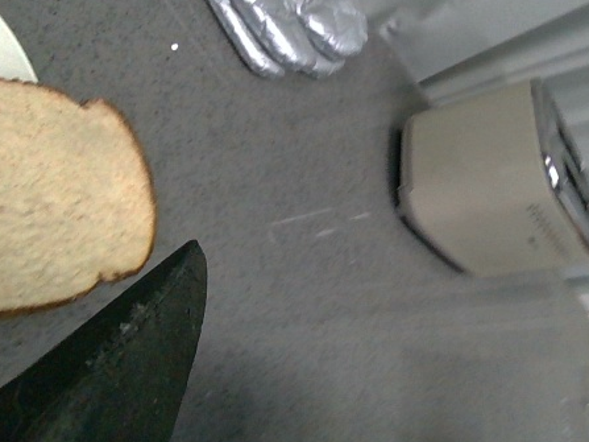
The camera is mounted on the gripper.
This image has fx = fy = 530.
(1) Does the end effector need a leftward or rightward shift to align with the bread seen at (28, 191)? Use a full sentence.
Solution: From the hand's current position, the bread seen at (28, 191) is to the left.
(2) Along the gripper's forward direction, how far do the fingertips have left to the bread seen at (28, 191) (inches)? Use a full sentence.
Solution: Along the gripper's pointing direction, the bread seen at (28, 191) lies ahead of the fingertips by 4.4 inches.
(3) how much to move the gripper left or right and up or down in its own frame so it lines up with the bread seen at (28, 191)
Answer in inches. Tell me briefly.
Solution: Move the gripper 6.3 inches left and 2.4 inches down.
